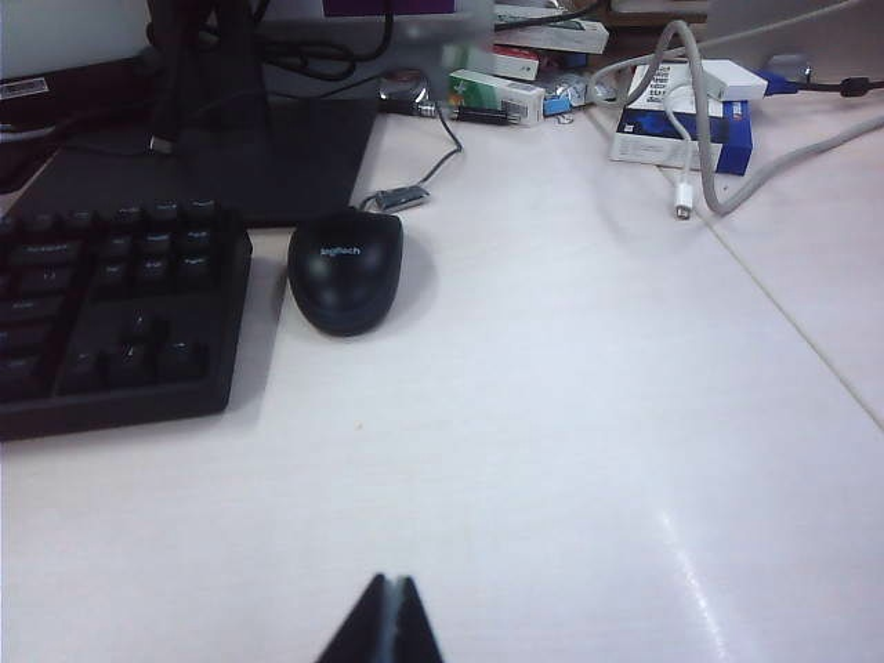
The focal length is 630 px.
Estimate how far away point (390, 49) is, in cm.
55.6
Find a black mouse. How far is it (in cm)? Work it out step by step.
Location: (346, 270)
Endpoints: (287, 264), (399, 280)
Apparent size = √((399 − 287)² + (280 − 264)²) = 113 px
Physical size ≈ 5.9 cm
Depth = focal length × physical size ÷ apparent size = 630 × 5.9 ÷ 113 = 32.9 cm
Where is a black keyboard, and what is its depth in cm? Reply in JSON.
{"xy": [105, 310], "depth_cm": 29.8}
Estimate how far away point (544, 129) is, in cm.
53.9
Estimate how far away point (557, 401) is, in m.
0.285
